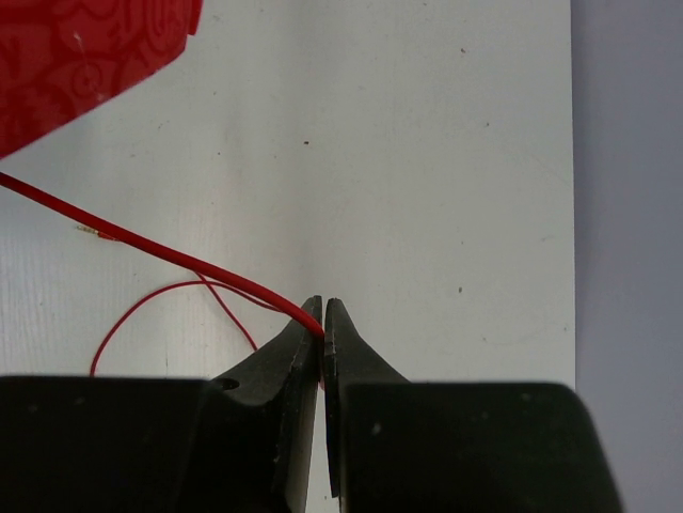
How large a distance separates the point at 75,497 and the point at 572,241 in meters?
0.659

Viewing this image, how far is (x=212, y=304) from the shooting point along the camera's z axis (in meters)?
0.363

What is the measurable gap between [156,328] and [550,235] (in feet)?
1.633

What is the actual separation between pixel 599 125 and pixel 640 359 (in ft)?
1.029

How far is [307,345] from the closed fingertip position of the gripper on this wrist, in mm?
48

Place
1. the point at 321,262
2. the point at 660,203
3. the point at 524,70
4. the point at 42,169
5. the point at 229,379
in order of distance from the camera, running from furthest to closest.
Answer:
the point at 524,70
the point at 660,203
the point at 321,262
the point at 42,169
the point at 229,379

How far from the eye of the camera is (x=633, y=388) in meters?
0.532

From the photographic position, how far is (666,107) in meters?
0.493

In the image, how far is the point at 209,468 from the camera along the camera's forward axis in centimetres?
3.5

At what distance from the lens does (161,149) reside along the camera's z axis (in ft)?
1.129

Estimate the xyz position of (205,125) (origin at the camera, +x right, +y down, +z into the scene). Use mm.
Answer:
(-118, -119, 360)

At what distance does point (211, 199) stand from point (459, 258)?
287 millimetres

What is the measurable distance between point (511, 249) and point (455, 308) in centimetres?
11.8

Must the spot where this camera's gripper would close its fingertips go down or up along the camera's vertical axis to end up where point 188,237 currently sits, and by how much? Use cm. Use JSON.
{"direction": "up", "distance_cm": 3.8}

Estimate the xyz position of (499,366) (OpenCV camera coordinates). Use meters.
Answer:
(0.198, 0.129, 0.522)

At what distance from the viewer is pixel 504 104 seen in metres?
0.526

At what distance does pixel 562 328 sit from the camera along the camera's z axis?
578mm

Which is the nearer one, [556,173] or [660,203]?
[660,203]

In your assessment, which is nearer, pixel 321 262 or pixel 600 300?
pixel 321 262

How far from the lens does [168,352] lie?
346 millimetres

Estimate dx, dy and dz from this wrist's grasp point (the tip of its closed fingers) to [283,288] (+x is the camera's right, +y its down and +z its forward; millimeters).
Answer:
(-49, 7, 243)

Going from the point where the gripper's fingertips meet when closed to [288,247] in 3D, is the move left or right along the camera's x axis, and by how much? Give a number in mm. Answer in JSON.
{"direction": "left", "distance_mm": 44}

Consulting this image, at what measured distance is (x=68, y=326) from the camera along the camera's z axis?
0.314 m

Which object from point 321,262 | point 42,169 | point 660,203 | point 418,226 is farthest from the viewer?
point 660,203

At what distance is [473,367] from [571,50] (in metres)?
0.471

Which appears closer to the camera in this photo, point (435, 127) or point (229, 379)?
point (229, 379)

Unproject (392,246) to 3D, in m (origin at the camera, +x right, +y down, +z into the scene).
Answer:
(0.054, -0.018, 0.448)
